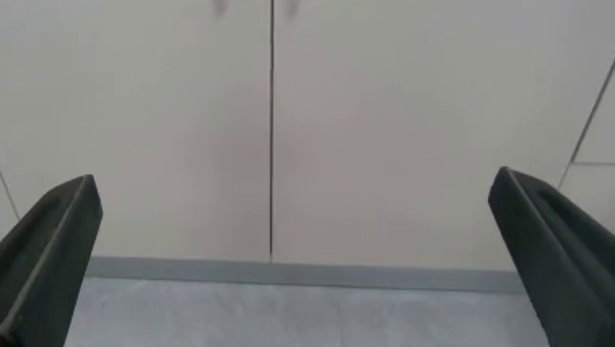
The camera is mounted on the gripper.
From the camera, how far is the cabinet doors near (261, 61)?
Approx. 671 mm.
What is the distance between the camera and the spot at (87, 88)?
Approx. 682 mm.
Find the distance between the spot at (194, 341) and the camera.
Approx. 889 mm.
Depth estimate for the spot at (135, 253), please.
Approx. 871 mm.
